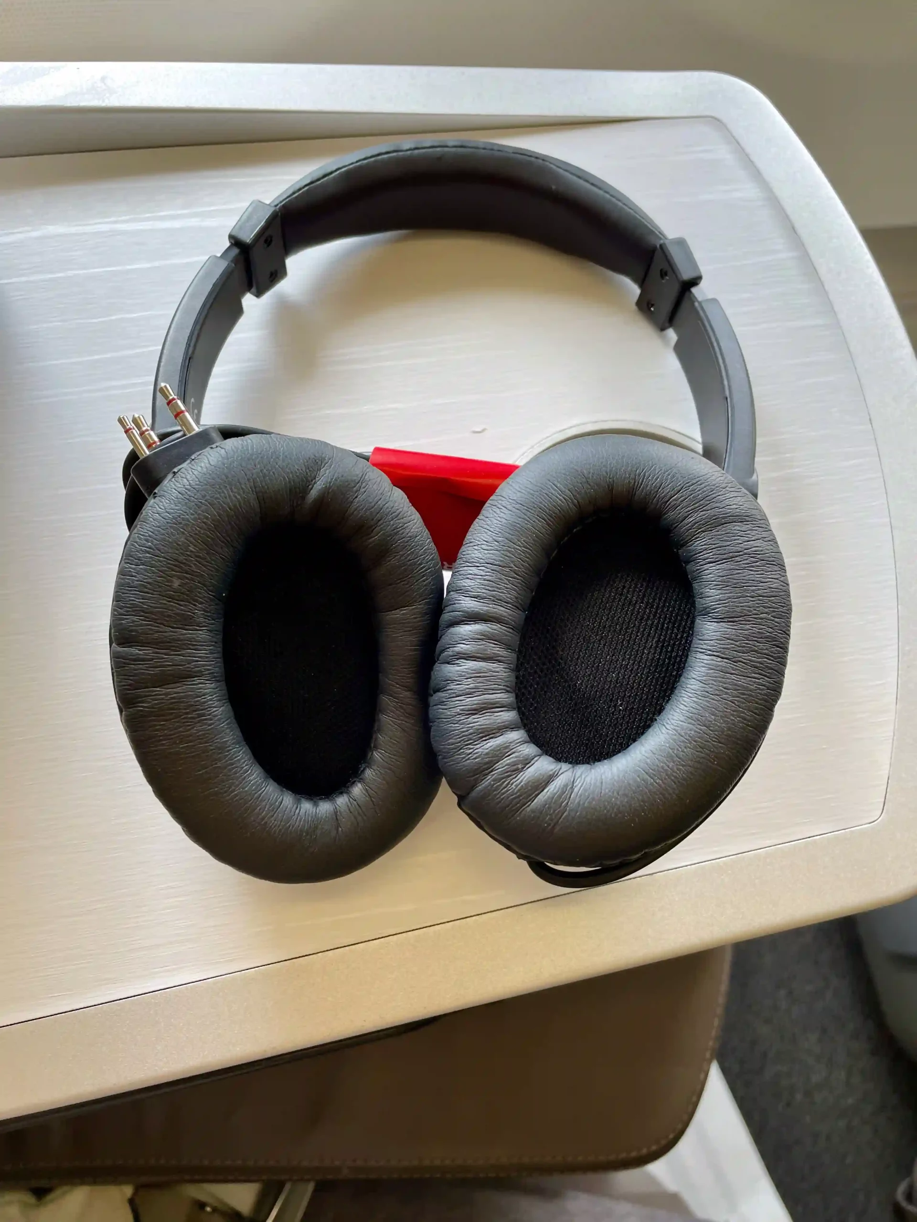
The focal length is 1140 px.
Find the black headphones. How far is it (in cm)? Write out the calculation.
Position in the image: (527, 622)
Opposite edges: (197, 842), (710, 298)
Size in pixels = √((710 - 197)² + (842 - 298)²) = 748 px
Actual size ≈ 17.2 cm
Depth = focal length × actual size / size in pixels = 1140 × 17.2 / 748 = 26.2 cm
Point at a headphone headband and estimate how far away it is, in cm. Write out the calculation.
Position in the image: (471, 208)
Opposite edges: (231, 232), (720, 306)
Size in pixels = √((720 - 231)² + (306 - 232)²) = 495 px
Actual size ≈ 14.1 cm
Depth = focal length × actual size / size in pixels = 1140 × 14.1 / 495 = 32.5 cm
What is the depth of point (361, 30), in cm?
41.8
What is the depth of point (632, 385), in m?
0.333
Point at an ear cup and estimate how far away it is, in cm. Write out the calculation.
Position in the image: (280, 655)
Opposite edges: (258, 435), (302, 879)
Size in pixels = √((302 - 258)² + (879 - 435)²) = 446 px
Actual size ≈ 10.1 cm
Depth = focal length × actual size / size in pixels = 1140 × 10.1 / 446 = 25.8 cm
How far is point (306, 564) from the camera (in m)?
0.266
